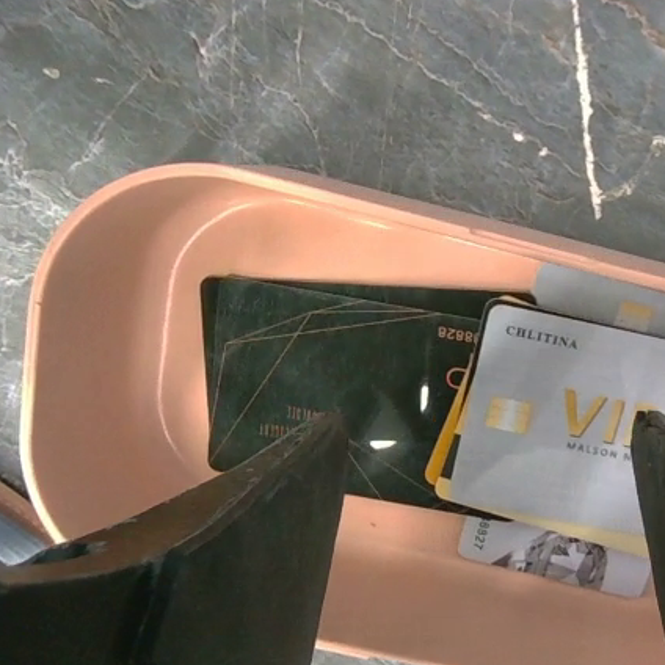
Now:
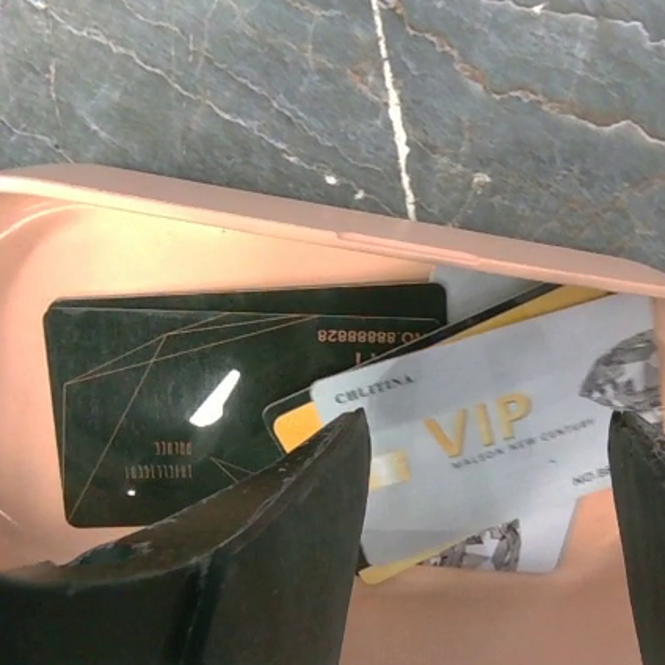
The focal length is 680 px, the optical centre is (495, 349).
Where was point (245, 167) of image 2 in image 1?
[444, 122]
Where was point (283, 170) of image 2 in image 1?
[476, 126]
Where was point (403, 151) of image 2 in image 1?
[587, 112]
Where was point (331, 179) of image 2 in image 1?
[519, 136]
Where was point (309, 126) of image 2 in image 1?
[503, 86]
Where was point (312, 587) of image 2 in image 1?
on the gripper
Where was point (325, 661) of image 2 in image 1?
on the gripper
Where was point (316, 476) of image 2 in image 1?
on the gripper
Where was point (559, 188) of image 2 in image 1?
out of view
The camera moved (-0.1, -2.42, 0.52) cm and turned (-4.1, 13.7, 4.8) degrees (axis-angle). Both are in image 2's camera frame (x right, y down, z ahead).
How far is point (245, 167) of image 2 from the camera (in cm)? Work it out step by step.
Same point in image 1: (444, 122)
Lens distortion: small
With the camera's turn undone = (444, 122) rotated by (4.1, -13.7, -4.8) degrees = (247, 65)
Parallax in y = 65 - 167 = -102 px
Pixels from centre = 65 - 349 = -284 px
Depth = (focal length * move down - pixels from centre * move ahead) / parallax = (680 * (-2.42) - (-284) * 0.52) / (-102) = (-1645.6 - (-147.68)) / (-102) = -1497.92 / (-102) = 14.7 cm
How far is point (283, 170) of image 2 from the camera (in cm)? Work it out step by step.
Same point in image 1: (476, 126)
Lens distortion: small
With the camera's turn undone = (476, 126) rotated by (4.1, -13.7, -4.8) degrees = (284, 70)
Parallax in y = 70 - 170 = -100 px
Pixels from centre = 70 - 349 = -279 px
Depth = (focal length * move down - pixels from centre * move ahead) / parallax = (680 * (-2.42) - (-279) * 0.52) / (-100) = (-1645.6 - (-145.08)) / (-100) = -1500.52 / (-100) = 15.0 cm
